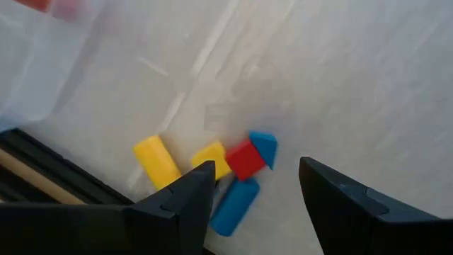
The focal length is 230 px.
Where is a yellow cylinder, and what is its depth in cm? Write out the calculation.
Location: (153, 156)
Edges: (145, 169), (169, 154)
Apparent span = √((169 - 145)² + (169 - 154)²) = 28 px
Physical span ≈ 2.7 cm
Distance from the camera = focal length × physical span / apparent span = 230 × 2.7 / 28 = 22.2 cm
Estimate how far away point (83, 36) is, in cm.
23.6
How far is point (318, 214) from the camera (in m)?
0.086
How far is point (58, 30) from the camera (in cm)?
23.1
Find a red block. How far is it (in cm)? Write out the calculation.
Location: (244, 159)
Edges: (235, 147), (253, 174)
Apparent span = √((253 - 235)² + (174 - 147)²) = 32 px
Physical span ≈ 3.0 cm
Distance from the camera = focal length × physical span / apparent span = 230 × 3.0 / 32 = 21.6 cm
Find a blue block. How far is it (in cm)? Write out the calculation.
Location: (239, 195)
Edges: (217, 232), (250, 178)
Apparent span = √((250 - 217)² + (232 - 178)²) = 63 px
Physical span ≈ 6.4 cm
Distance from the camera = focal length × physical span / apparent span = 230 × 6.4 / 63 = 23.4 cm
